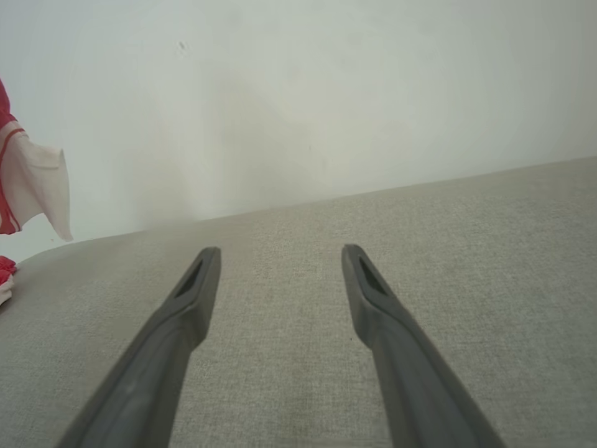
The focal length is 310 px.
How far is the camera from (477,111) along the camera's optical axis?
0.46 m

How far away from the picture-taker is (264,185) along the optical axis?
56.9cm

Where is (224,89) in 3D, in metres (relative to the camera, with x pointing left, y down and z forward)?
(0.122, -0.221, 0.496)

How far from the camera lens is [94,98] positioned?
0.54 metres

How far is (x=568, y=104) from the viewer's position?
43.2 cm

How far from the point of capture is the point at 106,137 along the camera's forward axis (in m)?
0.57

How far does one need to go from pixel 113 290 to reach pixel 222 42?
0.39 meters

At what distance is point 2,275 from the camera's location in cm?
38.7

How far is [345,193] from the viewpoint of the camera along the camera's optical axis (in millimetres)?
553

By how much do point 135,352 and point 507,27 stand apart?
54.7cm

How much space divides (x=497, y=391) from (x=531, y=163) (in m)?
0.46

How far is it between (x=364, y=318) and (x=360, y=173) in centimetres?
47.0

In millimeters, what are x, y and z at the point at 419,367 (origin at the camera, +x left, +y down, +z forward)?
(-26, 31, 66)

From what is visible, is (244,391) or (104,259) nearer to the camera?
(244,391)

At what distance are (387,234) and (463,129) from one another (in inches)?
11.64

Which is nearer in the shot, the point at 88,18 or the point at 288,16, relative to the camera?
the point at 288,16

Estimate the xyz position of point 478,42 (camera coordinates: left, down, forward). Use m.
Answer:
(-0.249, -0.251, 0.414)

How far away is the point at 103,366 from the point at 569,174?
473 mm

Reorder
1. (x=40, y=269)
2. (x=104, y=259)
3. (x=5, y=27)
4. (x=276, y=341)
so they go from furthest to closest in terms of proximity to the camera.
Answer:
(x=5, y=27) → (x=40, y=269) → (x=104, y=259) → (x=276, y=341)

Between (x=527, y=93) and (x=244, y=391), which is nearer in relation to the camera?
(x=244, y=391)

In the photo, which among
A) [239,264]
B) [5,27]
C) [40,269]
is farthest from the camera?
[5,27]

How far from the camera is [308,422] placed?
16.6 cm

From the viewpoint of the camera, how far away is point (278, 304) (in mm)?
242
